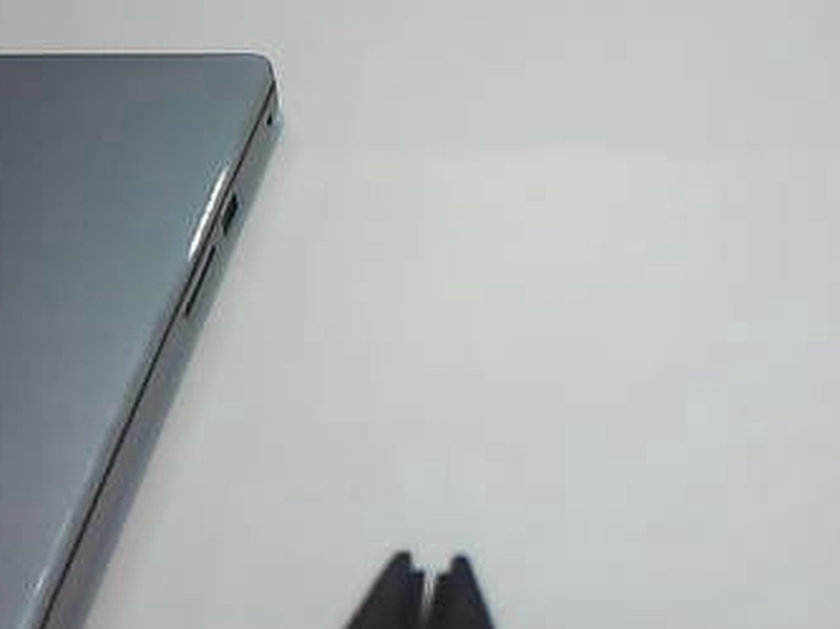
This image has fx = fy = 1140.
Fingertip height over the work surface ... 117 mm
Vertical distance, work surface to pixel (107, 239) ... 22 mm
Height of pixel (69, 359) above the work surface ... 21 mm
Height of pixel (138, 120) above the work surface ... 22 mm
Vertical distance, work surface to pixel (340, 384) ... 0 mm
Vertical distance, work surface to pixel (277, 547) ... 0 mm
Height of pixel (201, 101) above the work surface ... 21 mm
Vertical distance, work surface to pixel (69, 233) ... 21 mm
